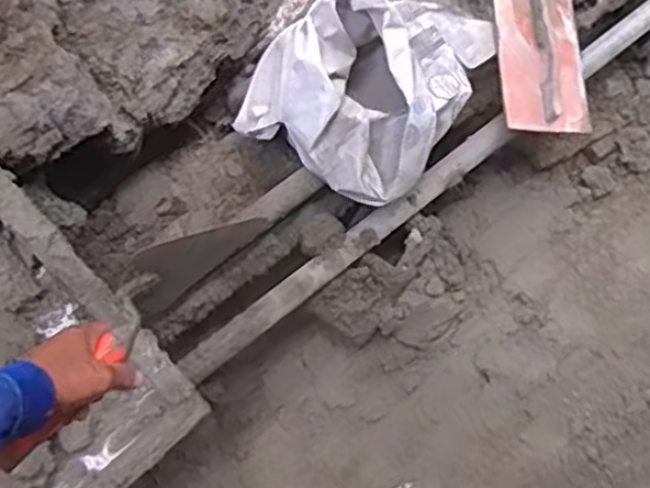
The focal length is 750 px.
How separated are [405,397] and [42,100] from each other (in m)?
0.808

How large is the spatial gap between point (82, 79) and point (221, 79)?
0.292m

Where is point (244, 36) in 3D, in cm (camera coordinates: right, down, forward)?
(-15.6, -40.2, 145.7)

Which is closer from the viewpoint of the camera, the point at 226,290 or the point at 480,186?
the point at 226,290

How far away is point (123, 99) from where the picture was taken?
1.336 metres

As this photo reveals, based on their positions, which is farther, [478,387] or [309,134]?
[478,387]

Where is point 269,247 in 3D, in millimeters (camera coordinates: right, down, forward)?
(-94, 6, 1283)

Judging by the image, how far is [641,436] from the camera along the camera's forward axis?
4.687 ft

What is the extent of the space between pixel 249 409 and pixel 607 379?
68.2 cm

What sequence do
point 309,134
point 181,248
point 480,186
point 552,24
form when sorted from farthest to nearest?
point 480,186 > point 552,24 > point 309,134 > point 181,248

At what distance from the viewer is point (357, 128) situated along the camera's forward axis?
123.6 centimetres

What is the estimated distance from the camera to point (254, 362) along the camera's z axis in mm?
1392

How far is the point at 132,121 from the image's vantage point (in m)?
1.348

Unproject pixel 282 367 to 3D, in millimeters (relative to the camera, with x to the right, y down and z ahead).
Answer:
(-77, 227, 1383)

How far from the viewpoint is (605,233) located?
151.5 centimetres

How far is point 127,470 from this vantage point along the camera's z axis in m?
1.078

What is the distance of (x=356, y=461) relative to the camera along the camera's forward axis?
1366 millimetres

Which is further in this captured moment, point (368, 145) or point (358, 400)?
point (358, 400)

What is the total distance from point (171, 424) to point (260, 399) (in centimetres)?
29.4

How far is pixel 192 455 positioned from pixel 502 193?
784mm

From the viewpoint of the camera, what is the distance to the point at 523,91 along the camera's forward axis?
51.78 inches

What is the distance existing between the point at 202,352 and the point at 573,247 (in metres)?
0.785

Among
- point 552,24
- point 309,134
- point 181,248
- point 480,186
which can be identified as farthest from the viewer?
point 480,186
